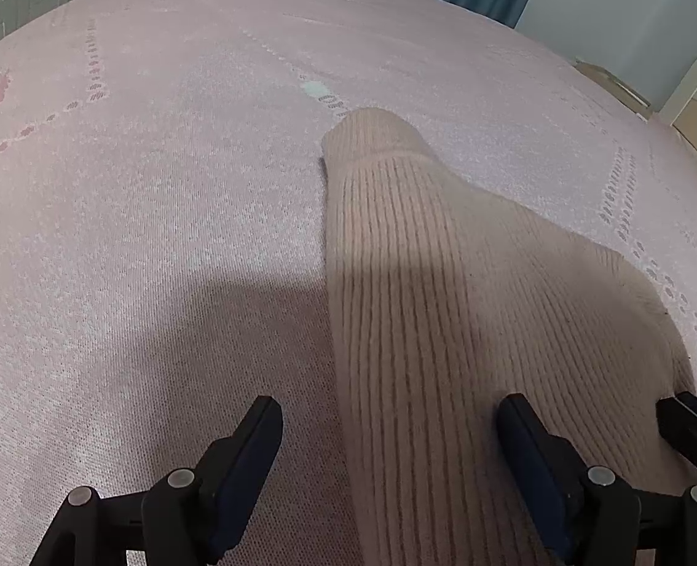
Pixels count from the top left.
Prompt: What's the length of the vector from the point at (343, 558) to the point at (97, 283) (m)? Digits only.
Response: 0.164

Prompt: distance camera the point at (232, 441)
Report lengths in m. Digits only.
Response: 0.088

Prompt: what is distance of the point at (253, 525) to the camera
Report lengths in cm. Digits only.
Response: 11.1

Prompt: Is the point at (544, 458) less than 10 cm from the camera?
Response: yes

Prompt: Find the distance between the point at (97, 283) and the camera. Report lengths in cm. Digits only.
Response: 15.9

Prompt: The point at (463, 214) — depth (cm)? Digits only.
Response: 17.6

